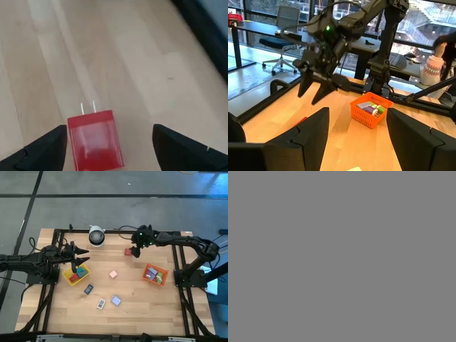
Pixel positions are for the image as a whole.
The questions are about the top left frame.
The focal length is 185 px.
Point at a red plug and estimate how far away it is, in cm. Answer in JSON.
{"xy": [94, 142], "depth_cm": 17.7}
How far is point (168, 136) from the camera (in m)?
0.086
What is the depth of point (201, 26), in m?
0.232
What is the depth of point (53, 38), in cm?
24.9
